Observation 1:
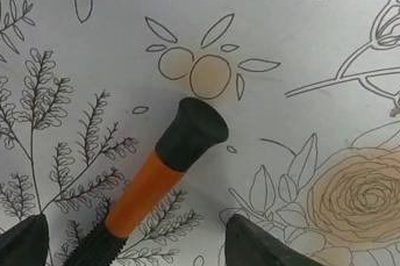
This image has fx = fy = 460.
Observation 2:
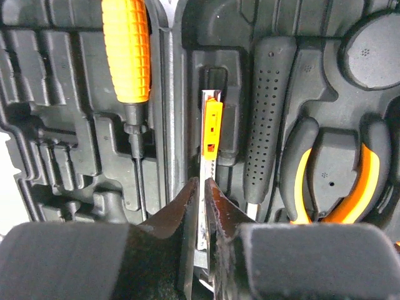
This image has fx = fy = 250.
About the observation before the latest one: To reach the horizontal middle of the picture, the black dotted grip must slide right.
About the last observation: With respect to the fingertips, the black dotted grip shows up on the right side of the frame.
